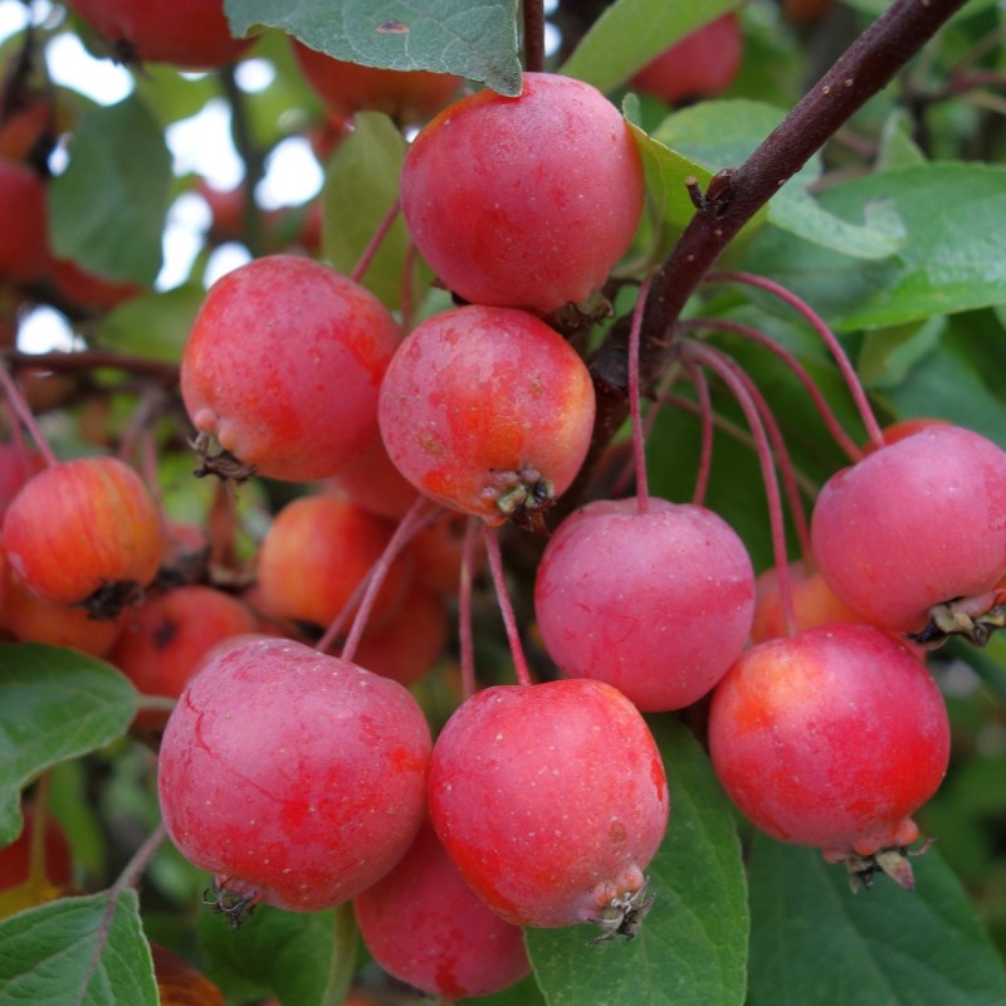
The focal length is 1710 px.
For the red crabapple @ x=292, y=775, the width is 30 millimeters.
The direct distance between the green leaf @ x=794, y=199 and the fruit stem @ x=765, y=459 works out to 38 millimeters.
Comparing the red crabapple @ x=292, y=775 and the green leaf @ x=794, y=199, the smaller distance from the camera belongs to the red crabapple.
Seen from the camera, the fruit stem @ x=765, y=459 lies at a depth of 213 millimeters.
The longest side of the fruit stem @ x=765, y=459 is approximately 38 millimeters.
